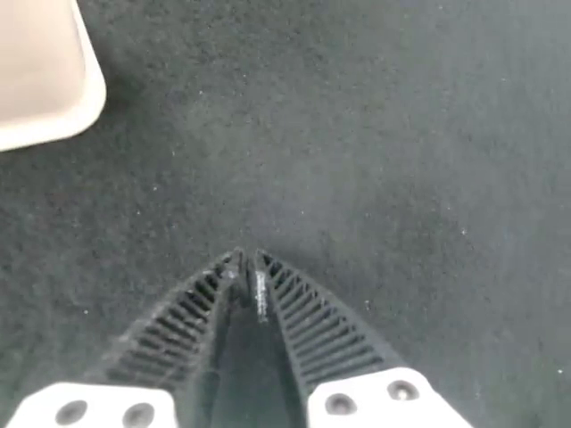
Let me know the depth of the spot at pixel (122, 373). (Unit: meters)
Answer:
0.082
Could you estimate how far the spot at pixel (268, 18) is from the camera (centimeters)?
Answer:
17.8
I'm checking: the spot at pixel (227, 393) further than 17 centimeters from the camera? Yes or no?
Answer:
no
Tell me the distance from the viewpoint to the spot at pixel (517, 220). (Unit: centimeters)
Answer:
18.8
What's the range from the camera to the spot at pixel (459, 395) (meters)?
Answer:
0.156
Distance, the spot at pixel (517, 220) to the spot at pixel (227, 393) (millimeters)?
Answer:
149
